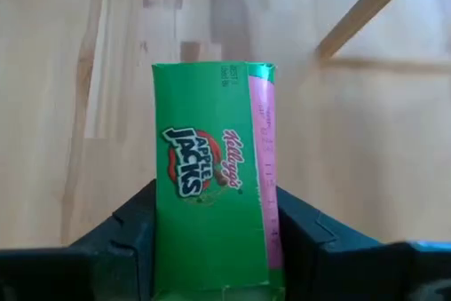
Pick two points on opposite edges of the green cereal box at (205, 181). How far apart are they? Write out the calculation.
Actual size ≈ 3.3 cm
Edge pixels: (157, 181), (276, 181)
Size in the image = 276 - 157 = 119 px
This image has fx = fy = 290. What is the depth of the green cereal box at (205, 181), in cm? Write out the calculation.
Depth = focal length * actual size / size in the image = 290 * 3.3 / 119 = 8.0 cm
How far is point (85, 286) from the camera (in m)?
0.04
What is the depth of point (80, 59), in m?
0.29
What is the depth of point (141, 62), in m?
0.30
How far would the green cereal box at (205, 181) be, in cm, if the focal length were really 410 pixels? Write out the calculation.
Depth = focal length * actual size / size in the image = 410 * 3.3 / 119 = 11.4 cm
